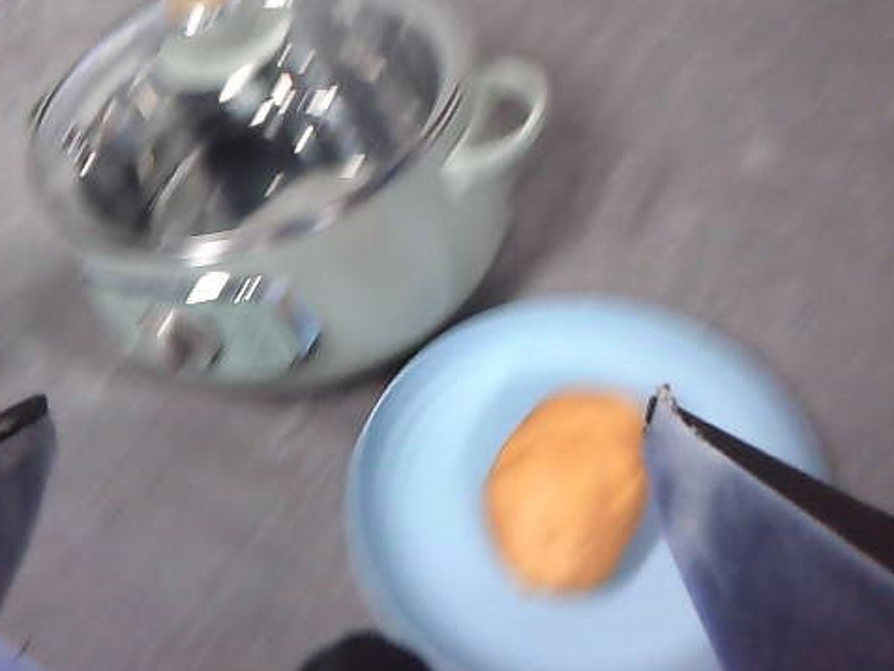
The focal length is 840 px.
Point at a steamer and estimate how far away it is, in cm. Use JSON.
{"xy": [302, 167], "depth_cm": 54.3}
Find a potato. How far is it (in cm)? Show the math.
Position in the image: (566, 490)
Edges: (566, 390), (566, 591)
Apparent size = 591 − 390 = 201 px
Actual size ≈ 8.1 cm
Distance from the camera = focal length × actual size / apparent size = 840 × 8.1 / 201 = 33.9 cm
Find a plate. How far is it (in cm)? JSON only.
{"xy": [432, 561], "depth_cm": 38.4}
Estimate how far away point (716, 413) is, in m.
0.395
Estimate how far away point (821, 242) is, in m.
0.446
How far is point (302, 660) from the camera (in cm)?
37.7
